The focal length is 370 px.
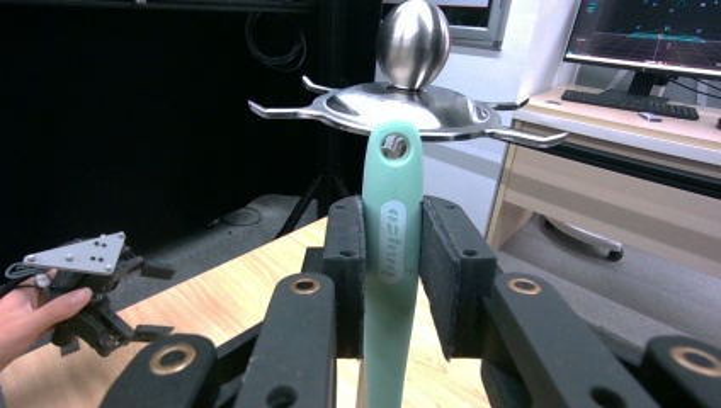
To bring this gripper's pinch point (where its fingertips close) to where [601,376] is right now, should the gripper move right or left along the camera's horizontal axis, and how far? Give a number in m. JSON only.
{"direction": "right", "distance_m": 0.023}

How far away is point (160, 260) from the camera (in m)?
1.63

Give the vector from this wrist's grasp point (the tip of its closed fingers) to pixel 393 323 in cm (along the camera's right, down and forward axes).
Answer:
(0.2, 3.2, 0.5)

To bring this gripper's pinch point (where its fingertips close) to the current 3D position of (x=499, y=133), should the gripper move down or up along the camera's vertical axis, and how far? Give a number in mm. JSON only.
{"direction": "up", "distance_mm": 33}

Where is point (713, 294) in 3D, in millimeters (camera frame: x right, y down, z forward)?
(1499, 388, 1560)

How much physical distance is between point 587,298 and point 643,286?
30.9cm

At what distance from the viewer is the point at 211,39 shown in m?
1.47

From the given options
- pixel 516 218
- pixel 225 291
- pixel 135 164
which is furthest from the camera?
pixel 516 218

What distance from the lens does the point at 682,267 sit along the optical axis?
172.0 cm

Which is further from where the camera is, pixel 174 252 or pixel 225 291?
pixel 174 252

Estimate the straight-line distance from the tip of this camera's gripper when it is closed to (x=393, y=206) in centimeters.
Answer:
1.6

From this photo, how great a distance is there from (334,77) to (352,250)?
5.061ft

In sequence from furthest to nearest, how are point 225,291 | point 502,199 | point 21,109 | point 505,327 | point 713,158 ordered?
point 502,199
point 21,109
point 713,158
point 225,291
point 505,327

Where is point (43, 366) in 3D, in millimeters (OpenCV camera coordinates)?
(-406, 209, 471)

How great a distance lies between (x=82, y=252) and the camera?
380 millimetres

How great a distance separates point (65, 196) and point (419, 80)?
152.8 centimetres

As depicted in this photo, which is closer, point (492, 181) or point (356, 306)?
point (356, 306)

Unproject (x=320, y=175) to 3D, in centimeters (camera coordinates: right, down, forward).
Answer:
(-18.9, -13.3, 178.5)

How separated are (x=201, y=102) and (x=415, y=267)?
1641 millimetres

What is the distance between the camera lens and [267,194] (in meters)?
2.21

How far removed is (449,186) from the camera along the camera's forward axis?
1683 mm

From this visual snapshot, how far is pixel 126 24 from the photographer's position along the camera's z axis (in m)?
1.22

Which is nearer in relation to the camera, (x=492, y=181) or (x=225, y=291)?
(x=225, y=291)

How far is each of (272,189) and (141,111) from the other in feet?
2.62

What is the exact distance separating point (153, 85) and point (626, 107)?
1723mm

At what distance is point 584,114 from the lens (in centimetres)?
123.8

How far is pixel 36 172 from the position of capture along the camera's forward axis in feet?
3.88
